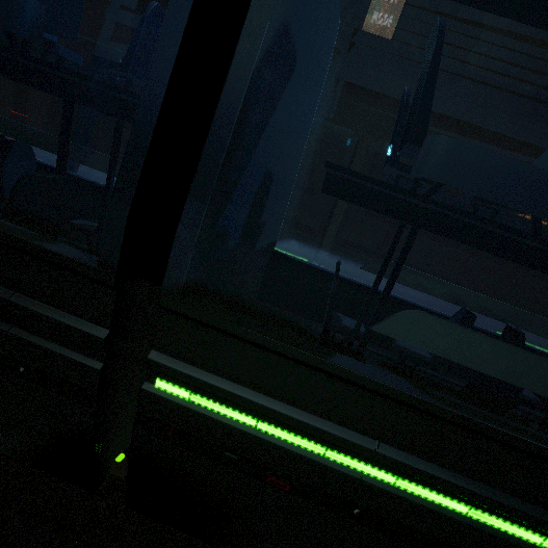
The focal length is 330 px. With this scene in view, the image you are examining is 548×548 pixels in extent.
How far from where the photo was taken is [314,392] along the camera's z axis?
2098 millimetres

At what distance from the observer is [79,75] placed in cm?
268

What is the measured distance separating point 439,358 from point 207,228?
2927 millimetres

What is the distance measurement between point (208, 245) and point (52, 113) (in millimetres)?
9926

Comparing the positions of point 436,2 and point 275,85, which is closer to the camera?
point 275,85

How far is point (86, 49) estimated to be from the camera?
9.88 meters

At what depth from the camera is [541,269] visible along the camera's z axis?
2579 mm

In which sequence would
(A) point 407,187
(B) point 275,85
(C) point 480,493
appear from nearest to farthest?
(C) point 480,493
(B) point 275,85
(A) point 407,187

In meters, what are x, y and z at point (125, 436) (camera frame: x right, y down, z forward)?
(-1.45, 1.60, 3.25)

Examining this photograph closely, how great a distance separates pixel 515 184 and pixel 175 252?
2.01m

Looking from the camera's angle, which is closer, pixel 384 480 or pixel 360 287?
pixel 384 480

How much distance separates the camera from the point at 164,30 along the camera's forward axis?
204 cm

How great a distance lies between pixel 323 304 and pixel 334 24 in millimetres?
3115

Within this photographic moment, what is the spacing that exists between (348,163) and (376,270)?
496 cm

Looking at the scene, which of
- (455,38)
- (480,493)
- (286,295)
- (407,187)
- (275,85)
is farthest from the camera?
(455,38)

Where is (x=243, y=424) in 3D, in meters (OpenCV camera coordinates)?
(-0.20, 1.06, 2.26)

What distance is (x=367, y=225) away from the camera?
25166mm

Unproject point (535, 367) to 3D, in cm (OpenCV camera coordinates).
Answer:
(163, 59, 195)

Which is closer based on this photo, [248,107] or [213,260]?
[248,107]

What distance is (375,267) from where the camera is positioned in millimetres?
4243

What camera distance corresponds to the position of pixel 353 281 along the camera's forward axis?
446 cm

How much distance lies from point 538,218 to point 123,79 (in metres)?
4.47

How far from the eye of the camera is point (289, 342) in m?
2.06
